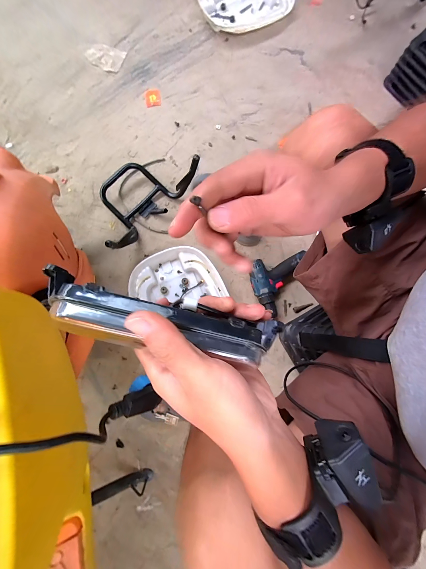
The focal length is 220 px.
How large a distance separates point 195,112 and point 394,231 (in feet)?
2.632

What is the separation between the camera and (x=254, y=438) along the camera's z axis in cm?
14.7

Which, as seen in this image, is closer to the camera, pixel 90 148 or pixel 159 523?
pixel 159 523

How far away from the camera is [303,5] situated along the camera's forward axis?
2.907 feet

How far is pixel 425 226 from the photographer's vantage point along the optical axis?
0.291 meters

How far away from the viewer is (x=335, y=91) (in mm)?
840

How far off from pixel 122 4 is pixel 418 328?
145.0 centimetres

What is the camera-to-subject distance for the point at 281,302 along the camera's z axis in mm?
686

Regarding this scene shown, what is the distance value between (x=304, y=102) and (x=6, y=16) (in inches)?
46.13

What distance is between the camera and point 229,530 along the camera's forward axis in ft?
0.654

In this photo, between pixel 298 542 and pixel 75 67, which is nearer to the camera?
pixel 298 542

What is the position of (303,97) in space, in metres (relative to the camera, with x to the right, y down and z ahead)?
(0.332, -0.684, 0.820)

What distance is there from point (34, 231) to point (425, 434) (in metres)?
0.598

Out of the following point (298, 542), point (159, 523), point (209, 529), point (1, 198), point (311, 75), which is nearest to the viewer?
point (298, 542)

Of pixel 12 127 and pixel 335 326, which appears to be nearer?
pixel 335 326

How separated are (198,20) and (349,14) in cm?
59.7

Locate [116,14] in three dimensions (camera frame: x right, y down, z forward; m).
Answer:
(-0.380, -1.057, 0.880)

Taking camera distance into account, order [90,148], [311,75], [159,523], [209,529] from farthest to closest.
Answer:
[311,75] → [90,148] → [159,523] → [209,529]

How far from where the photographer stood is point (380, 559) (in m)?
0.187

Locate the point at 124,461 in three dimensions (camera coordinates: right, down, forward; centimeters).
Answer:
(-23.8, 47.7, 60.6)

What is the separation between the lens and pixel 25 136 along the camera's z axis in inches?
30.22

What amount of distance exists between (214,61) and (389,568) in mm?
1258

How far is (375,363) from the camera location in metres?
0.335
